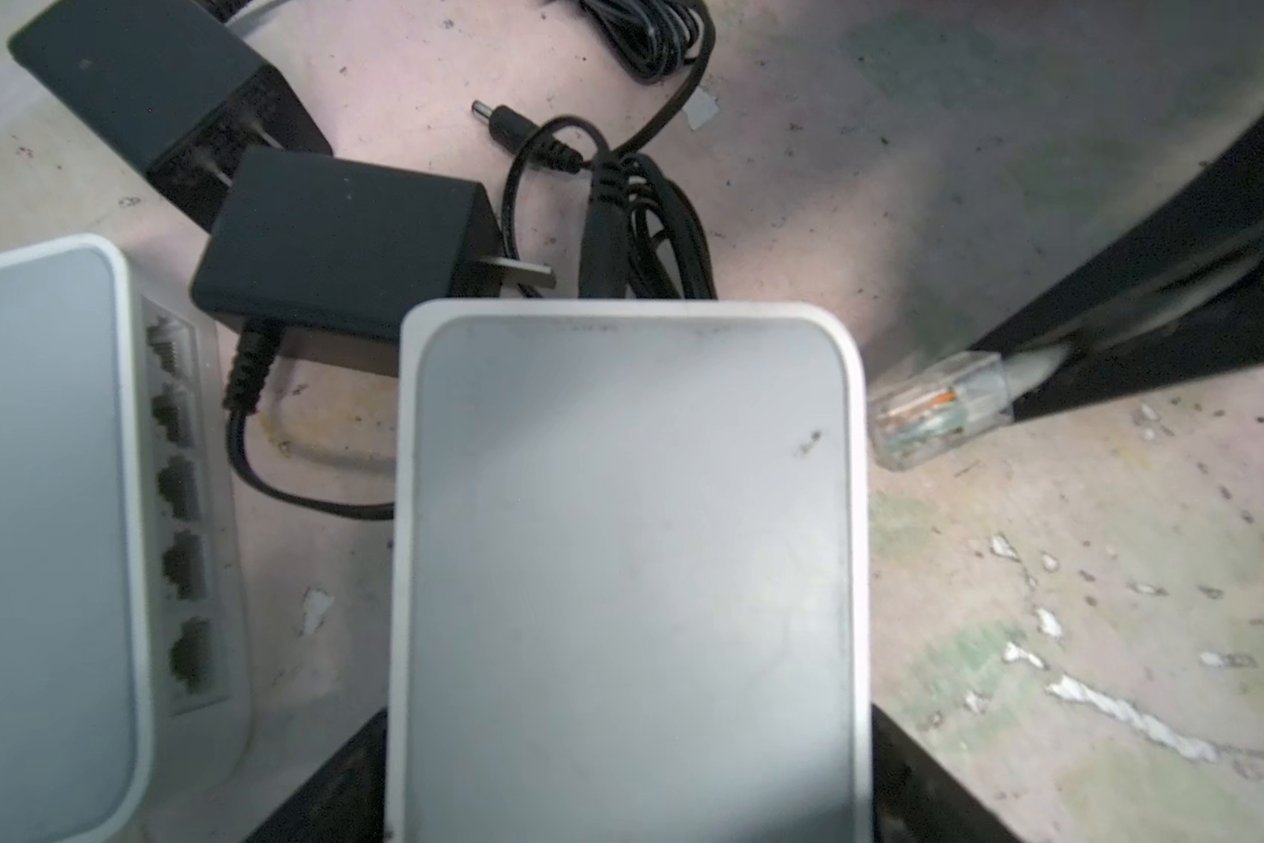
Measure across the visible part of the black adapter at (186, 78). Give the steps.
True span ≈ 3.4 cm
Edge pixels: (117, 153), (230, 31)
Apparent span = sqrt((230 - 117)^2 + (153 - 31)^2) = 166 px
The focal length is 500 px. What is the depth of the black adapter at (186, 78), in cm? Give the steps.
Depth = focal length * true span / apparent span = 500 * 3.4 / 166 = 10.2 cm
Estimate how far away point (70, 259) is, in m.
0.100
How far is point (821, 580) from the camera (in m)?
0.071
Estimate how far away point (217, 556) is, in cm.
10.2
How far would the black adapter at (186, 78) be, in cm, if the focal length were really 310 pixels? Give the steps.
Depth = focal length * true span / apparent span = 310 * 3.4 / 166 = 6.3 cm
